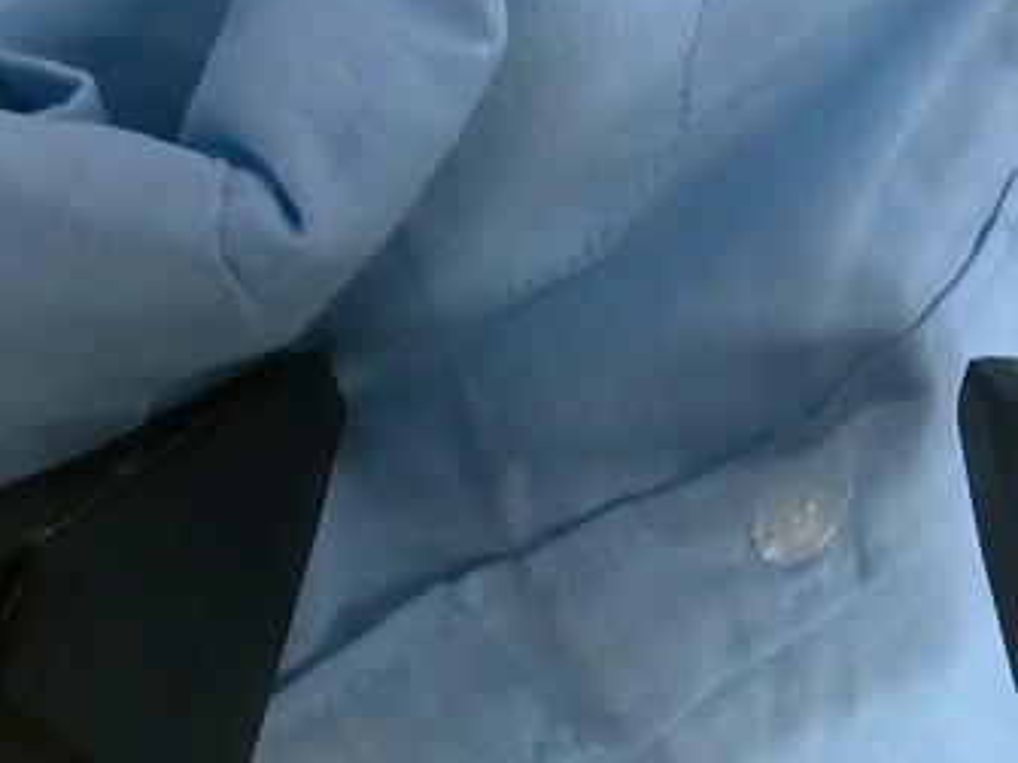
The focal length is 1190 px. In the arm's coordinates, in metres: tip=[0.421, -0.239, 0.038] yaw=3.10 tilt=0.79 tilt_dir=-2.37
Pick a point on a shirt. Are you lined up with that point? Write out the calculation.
Shirt: at (621, 19)
Spot straight below the gripper: (623, 367)
Error right in the image: about -0.003 m
Error up in the image: about 0.046 m
Image right, in the arm's axes = (cos(yaw), sin(yaw)) = (cos(3.10), sin(3.10)) = (-0.999, 0.042)
Image up, in the arm's axes = (-sin(yaw), cos(yaw)) = (-0.042, -0.999)
Move = error right * image right + error up * image up = -0.003 * (-0.999, 0.042) + 0.046 * (-0.042, -0.999) = (0.001, -0.046) m
New position = tip + move = (0.421, -0.239) + (0.001, -0.046) = (0.422, -0.285) m
Distance to move = sqrt(0.001^2 + (-0.046)^2) = 0.046 m
Lined up (within 0.02 m)? 0.046 >= 0.02, so no
